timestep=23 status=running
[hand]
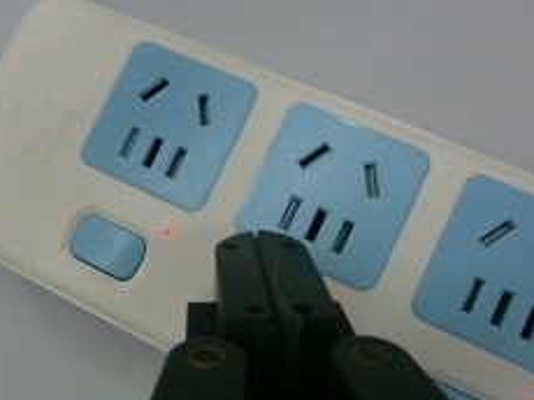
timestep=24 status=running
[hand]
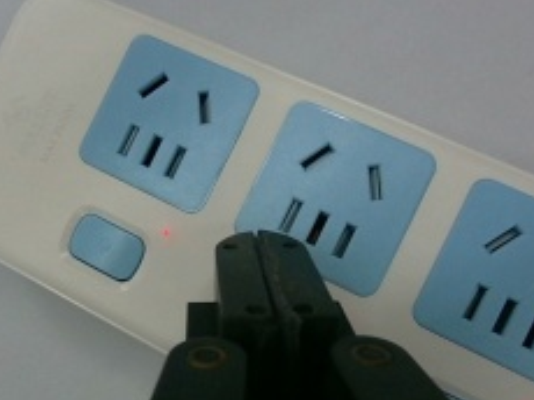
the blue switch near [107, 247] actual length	0.019 m
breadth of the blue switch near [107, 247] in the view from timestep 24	0.011 m
